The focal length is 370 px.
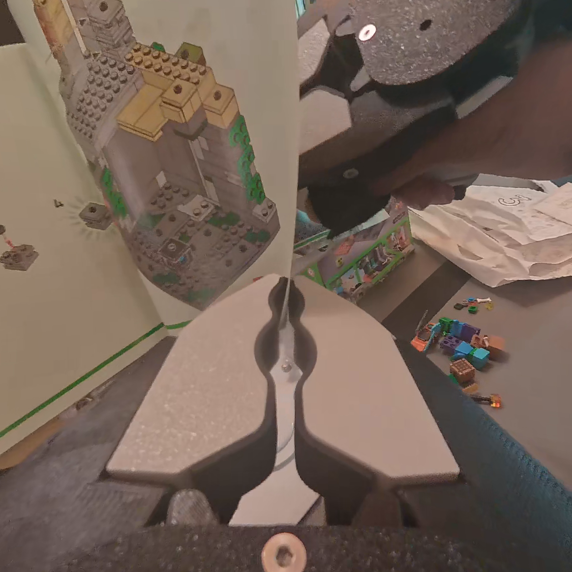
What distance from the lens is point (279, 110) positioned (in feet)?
0.437

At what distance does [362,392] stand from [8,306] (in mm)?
197

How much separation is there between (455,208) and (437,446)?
534mm

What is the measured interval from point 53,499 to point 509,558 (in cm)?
7.0

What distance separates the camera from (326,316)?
103 millimetres

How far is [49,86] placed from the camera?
0.675 feet

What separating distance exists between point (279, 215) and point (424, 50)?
0.226 ft

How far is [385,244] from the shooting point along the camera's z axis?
50.8cm

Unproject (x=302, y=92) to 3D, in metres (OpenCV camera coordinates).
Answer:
(0.007, -0.079, 0.155)

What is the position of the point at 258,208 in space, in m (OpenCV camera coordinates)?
(-0.011, -0.030, 0.148)

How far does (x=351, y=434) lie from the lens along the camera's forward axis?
6.9 cm

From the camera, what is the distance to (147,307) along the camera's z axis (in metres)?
0.216

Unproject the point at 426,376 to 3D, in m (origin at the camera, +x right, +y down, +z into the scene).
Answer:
(0.033, 0.021, 0.083)

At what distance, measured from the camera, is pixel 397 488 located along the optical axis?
0.060 meters

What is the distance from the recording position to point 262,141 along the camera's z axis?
5.52 inches

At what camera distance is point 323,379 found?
0.082m
